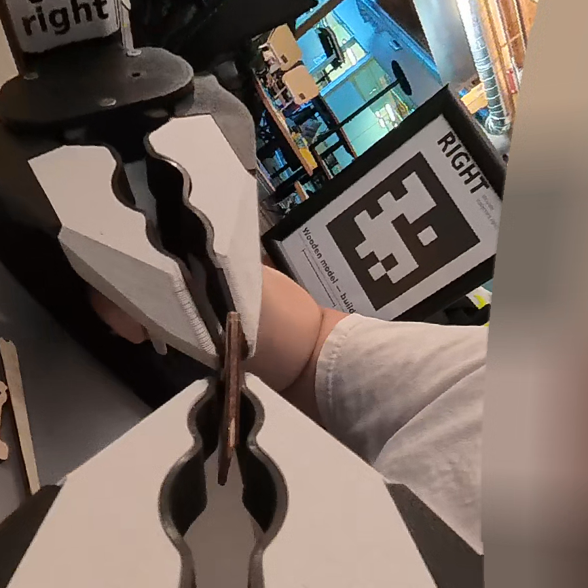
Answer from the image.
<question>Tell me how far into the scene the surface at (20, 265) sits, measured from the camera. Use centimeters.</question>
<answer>25.6 centimeters</answer>
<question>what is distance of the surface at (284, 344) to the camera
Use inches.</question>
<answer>17.0 inches</answer>
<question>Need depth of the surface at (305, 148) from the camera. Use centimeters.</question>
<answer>509.5 centimeters</answer>
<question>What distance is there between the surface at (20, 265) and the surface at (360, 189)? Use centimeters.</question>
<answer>63.1 centimeters</answer>
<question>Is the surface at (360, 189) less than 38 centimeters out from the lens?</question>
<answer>no</answer>
